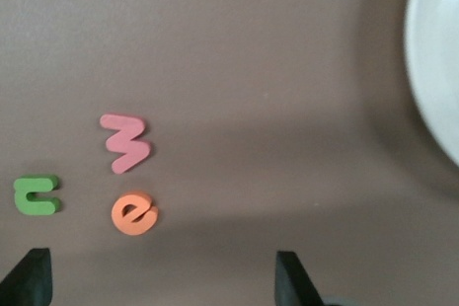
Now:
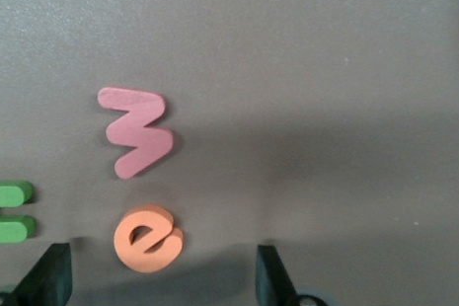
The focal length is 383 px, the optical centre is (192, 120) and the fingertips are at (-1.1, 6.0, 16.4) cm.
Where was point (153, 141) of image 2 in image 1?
[137, 149]
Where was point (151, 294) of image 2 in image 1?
[137, 250]
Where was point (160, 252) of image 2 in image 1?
[142, 221]
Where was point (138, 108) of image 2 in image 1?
[126, 128]
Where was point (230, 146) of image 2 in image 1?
[188, 152]
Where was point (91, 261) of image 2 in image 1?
[97, 227]
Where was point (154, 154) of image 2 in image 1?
[137, 158]
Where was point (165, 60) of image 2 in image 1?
[144, 96]
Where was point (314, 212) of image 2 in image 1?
[245, 196]
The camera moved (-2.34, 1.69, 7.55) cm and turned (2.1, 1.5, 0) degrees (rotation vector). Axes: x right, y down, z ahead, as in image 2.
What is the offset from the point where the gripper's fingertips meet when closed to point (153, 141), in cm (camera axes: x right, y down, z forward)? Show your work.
Match in image 1: (137, 149)
Lens distortion: small
Corrected for the turn = (137, 149) rotated by (-2.1, -1.5, 0) degrees = (127, 163)
Shift in x = 127 - 153 = -26 px
Pixels from centre = 127 - 192 = -65 px
Depth = (focal length * move right - pixels from centre * move ahead) / shift = (383 * (-2.34) - (-65) * 7.55) / (-26) = (-896.22 - (-490.75)) / (-26) = -405.47 / (-26) = 15.6 cm
Right of the camera = (x - centre x) * depth / focal length = (153 - 192) * 15.6 / 383 = -1.6 cm
Down from the camera = (y - centre y) * depth / focal length = (141 - 120) * 15.6 / 383 = 0.9 cm
From the fingertips = (right, down, depth) - fingertips = (-1.6, 0.9, 15.6) - (-1.1, 6.0, 16.4) = (-0.5, -5.1, -0.8) cm
If I closed now, would that point be between the fingertips? no
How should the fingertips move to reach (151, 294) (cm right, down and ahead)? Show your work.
Match in image 1: (137, 250)
Lens distortion: small
Corrected for the turn = (137, 250) rotated by (-2.1, -1.5, 0) degrees = (126, 266)
Shift in y = 266 - 294 = -28 px
Pixels from centre = 266 - 120 = 146 px
Depth = (focal length * move down - pixels from centre * move ahead) / shift = (383 * 1.69 - 146 * 7.55) / (-28) = (647.27 - 1102.3) / (-28) = -455.03 / (-28) = 16.3 cm
Right of the camera = (x - centre x) * depth / focal length = (151 - 192) * 16.3 / 383 = -1.7 cm
Down from the camera = (y - centre y) * depth / focal length = (294 - 120) * 16.3 / 383 = 7.4 cm
From the fingertips = (right, down, depth) - fingertips = (-1.7, 7.4, 16.3) - (-1.1, 6.0, 16.4) = (-0.6, 1.4, -0.1) cm
If I closed now, would that point be between the fingertips? maybe
